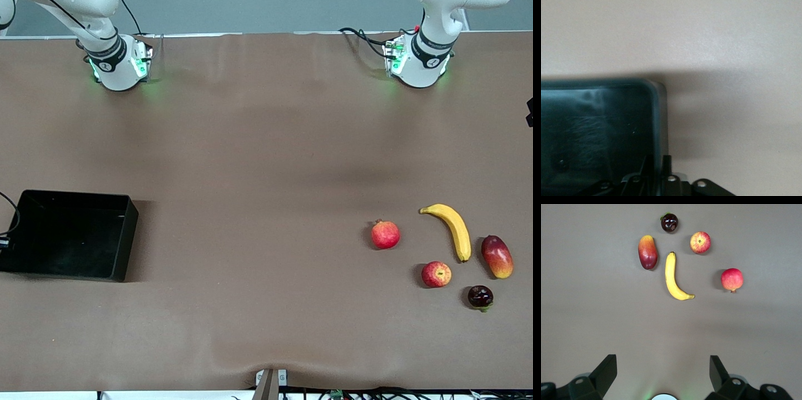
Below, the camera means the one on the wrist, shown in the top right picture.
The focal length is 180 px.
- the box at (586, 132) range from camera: 20 centimeters.
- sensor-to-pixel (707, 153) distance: 21 centimeters.
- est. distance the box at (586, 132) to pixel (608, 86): 7 centimeters.
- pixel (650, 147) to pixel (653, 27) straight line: 13 centimeters.
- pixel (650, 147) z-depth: 20 centimeters.
